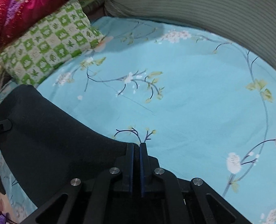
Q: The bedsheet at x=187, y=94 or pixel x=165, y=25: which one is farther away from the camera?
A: Pixel x=165, y=25.
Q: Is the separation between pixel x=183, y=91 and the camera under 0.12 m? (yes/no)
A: No.
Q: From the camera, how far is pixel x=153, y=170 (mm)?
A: 79 mm.
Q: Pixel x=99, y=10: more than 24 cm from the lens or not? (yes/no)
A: Yes.
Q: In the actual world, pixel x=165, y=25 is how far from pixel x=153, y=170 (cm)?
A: 39.5 cm.
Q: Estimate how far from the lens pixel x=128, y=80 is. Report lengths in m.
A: 0.253 m.
